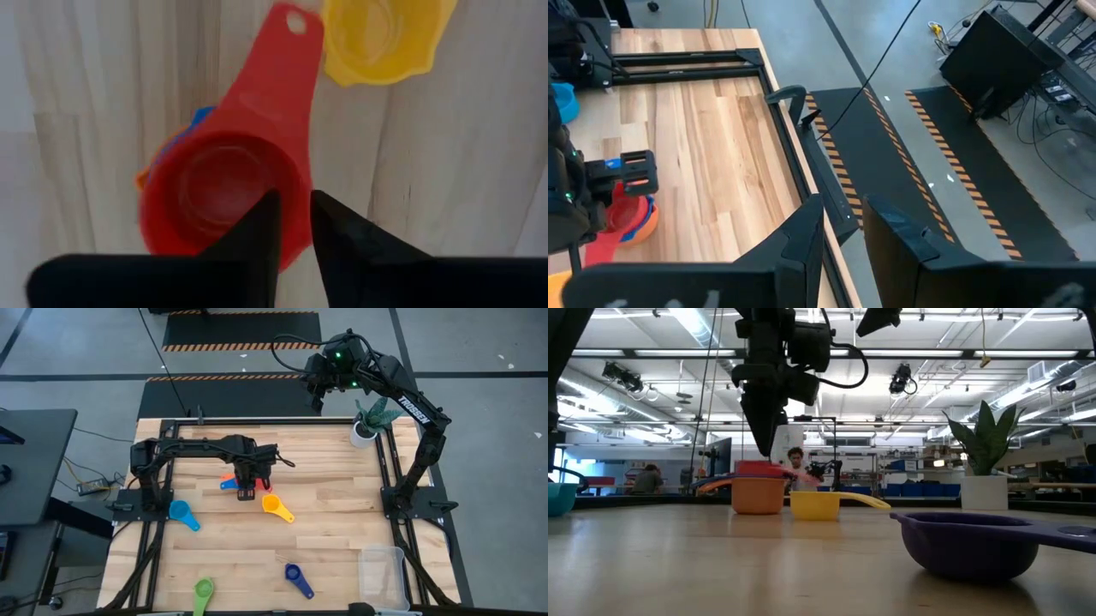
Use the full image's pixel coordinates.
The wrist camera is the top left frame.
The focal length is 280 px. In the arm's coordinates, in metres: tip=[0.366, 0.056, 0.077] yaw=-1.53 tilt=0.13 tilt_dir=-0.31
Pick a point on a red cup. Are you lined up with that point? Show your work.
Red cup: pixel (224, 184)
Spot straight below the gripper: (285, 155)
Error right in the image ~ -0.034 m
Error up in the image ~ -0.001 m
Image right, in the arm's axes = (cos(yaw), sin(yaw)) = (cos(-1.53), sin(-1.53)) = (0.041, -0.999)
Image up, in the arm's axes = (-sin(yaw), cos(yaw)) = (0.999, 0.041)
Move = error right * image right + error up * image up = -0.034 * (0.041, -0.999) + (-0.001) * (0.999, 0.041) = (-0.002, 0.034) m
Target = tip + move = (0.366, 0.056) + (-0.002, 0.034) = (0.364, 0.090) m
Length of the move = sqrt((-0.002)**2 + 0.034**2) = 0.034 m
Lined up (within 0.02 m)? 0.034 >= 0.02, so no
